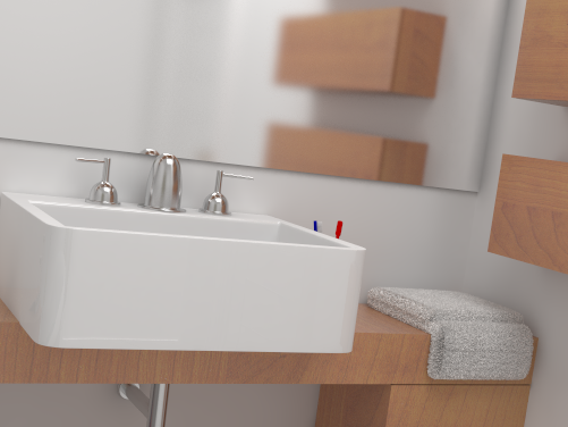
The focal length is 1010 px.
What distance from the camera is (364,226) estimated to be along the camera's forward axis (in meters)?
2.68

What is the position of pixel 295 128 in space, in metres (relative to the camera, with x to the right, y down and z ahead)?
(0.03, -0.21, 2.55)

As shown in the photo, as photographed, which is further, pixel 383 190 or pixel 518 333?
pixel 383 190

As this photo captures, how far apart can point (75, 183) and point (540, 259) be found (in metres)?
1.08

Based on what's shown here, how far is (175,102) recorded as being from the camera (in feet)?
7.91

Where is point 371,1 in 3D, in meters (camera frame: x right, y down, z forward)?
(0.22, -0.54, 2.59)

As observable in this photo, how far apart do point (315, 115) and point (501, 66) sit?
58 centimetres

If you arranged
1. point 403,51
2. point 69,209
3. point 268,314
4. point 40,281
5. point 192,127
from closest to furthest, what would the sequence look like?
point 40,281
point 268,314
point 69,209
point 192,127
point 403,51

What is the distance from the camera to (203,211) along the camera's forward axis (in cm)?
239

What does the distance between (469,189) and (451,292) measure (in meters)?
0.30

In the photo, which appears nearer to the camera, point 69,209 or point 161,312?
point 161,312

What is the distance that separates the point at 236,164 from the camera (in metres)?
2.49

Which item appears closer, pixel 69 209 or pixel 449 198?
pixel 69 209

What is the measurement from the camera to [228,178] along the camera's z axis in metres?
2.50

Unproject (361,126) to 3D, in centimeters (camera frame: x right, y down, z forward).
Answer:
(20, -22, 262)

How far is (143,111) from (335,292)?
26.7 inches

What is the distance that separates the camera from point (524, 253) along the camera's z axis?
7.69 feet

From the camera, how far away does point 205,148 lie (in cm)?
246

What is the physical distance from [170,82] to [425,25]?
714mm

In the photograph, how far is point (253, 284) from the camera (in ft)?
6.44

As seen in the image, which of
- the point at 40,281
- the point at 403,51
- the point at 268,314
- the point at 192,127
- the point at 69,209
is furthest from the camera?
the point at 403,51

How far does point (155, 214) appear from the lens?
2293 millimetres

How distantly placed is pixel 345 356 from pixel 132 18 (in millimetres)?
909
